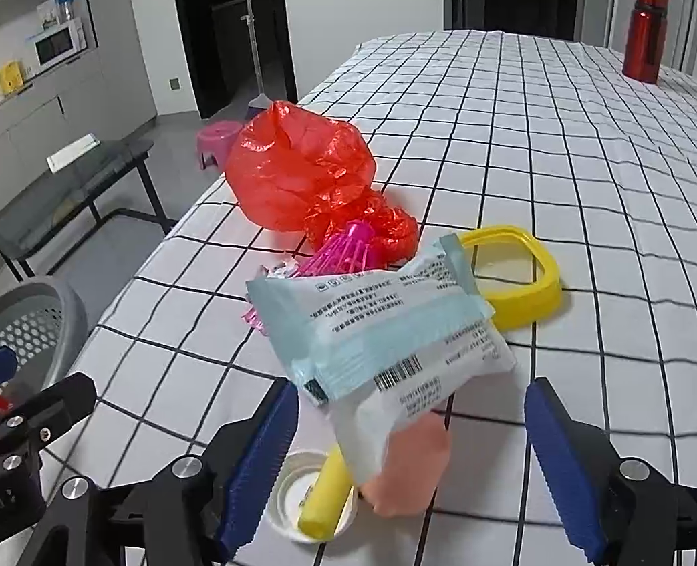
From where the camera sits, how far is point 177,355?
226mm

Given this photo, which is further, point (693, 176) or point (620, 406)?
point (693, 176)

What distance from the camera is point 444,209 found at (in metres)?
0.294

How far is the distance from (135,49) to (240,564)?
330.7 cm

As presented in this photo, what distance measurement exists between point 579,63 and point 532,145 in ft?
1.485

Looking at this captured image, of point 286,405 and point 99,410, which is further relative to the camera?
point 99,410

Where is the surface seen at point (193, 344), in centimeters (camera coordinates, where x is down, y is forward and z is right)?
(3.6, 23.1, -9.3)

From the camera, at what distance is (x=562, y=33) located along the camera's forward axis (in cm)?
266.8

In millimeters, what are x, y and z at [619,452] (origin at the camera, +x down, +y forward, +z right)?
(79, 147, 122)

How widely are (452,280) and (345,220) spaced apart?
77 millimetres

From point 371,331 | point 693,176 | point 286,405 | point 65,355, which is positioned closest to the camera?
point 286,405

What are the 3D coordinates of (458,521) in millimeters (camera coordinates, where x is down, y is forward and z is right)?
(98, 143, 42)

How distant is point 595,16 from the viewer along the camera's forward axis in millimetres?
2191

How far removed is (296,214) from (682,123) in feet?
1.815

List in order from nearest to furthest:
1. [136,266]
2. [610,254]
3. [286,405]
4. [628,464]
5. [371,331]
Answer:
[628,464]
[286,405]
[371,331]
[610,254]
[136,266]

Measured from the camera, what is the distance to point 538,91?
0.478 meters

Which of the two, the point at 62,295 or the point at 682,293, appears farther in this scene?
the point at 62,295

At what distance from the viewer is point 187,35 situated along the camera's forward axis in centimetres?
229.4

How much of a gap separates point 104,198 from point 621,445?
99.73 inches

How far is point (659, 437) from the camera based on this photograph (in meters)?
0.146

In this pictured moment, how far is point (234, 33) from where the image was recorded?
271.1cm

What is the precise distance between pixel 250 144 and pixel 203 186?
6.238ft

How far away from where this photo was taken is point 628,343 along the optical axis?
0.614 ft
